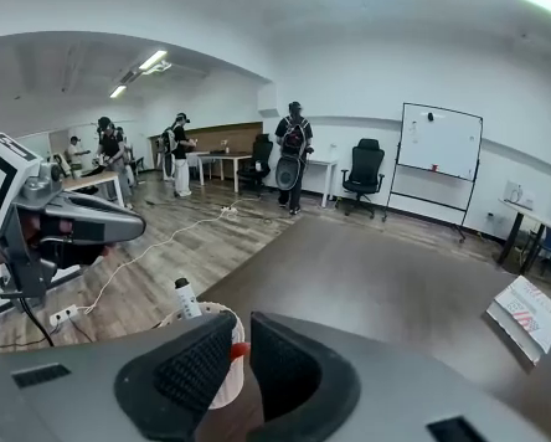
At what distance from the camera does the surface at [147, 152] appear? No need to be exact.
544 centimetres.
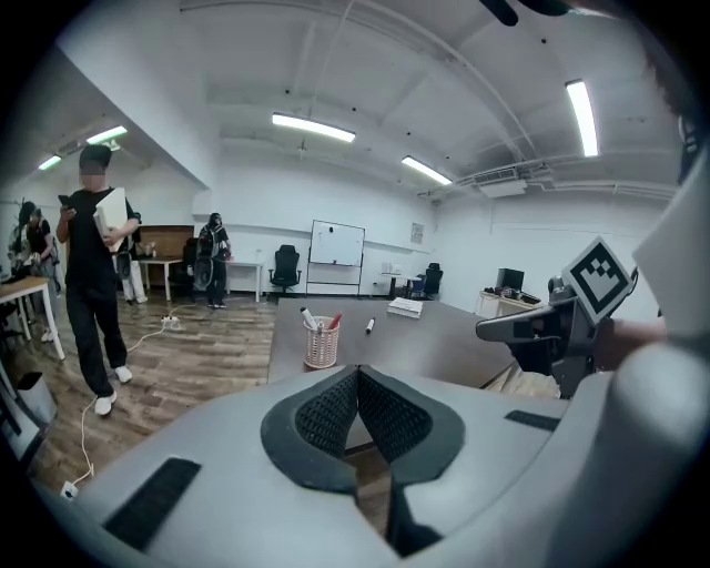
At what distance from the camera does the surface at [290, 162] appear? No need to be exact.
305 centimetres.
